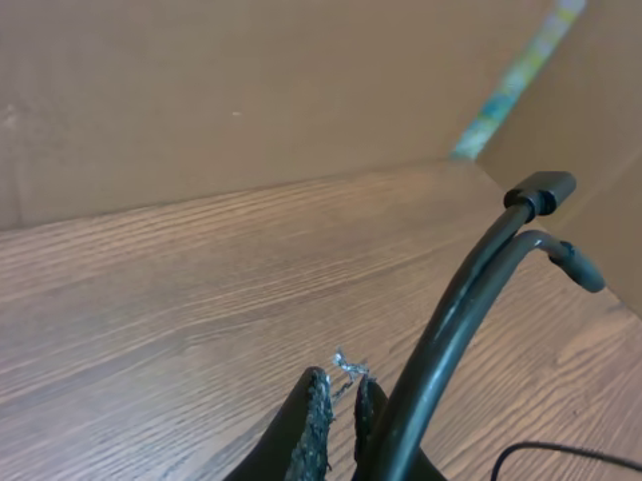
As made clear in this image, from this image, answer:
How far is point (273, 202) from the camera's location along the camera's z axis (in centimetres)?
55.8

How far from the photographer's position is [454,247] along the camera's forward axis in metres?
0.63

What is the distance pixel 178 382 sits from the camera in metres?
0.36

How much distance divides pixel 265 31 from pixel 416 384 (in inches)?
15.97

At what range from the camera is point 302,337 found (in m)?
0.43

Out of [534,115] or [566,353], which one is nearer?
[566,353]

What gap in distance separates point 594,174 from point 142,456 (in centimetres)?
73.2

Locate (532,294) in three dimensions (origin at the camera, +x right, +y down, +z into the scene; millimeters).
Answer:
(310, 79, 616)

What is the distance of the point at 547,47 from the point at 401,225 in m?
0.41

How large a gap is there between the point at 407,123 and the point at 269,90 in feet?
0.88

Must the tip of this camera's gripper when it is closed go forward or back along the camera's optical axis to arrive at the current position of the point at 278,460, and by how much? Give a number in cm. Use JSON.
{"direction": "back", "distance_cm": 3.6}

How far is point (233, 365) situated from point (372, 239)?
0.26 m

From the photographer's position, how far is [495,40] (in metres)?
0.62

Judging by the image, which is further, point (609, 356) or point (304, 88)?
point (609, 356)

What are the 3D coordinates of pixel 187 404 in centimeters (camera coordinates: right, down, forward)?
(-10.6, 13.2, 35.5)

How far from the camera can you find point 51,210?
1.378ft

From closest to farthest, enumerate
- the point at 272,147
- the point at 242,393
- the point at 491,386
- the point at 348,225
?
the point at 242,393, the point at 491,386, the point at 272,147, the point at 348,225

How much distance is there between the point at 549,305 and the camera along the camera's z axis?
612 mm

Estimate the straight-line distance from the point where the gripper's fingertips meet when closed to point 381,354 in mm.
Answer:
372

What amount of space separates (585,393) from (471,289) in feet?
1.85

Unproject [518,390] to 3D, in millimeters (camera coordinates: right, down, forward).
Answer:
(226, 173, 482)

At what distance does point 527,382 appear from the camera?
49.5cm

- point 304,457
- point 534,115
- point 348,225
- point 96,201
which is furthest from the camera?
point 534,115

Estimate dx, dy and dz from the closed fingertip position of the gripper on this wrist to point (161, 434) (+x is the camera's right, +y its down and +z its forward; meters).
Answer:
(-0.125, 0.113, 0.238)

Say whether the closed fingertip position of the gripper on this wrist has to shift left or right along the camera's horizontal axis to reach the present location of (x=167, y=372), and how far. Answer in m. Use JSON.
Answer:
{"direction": "left", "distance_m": 0.131}

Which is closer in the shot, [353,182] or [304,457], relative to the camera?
[304,457]

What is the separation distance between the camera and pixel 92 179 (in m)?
0.42
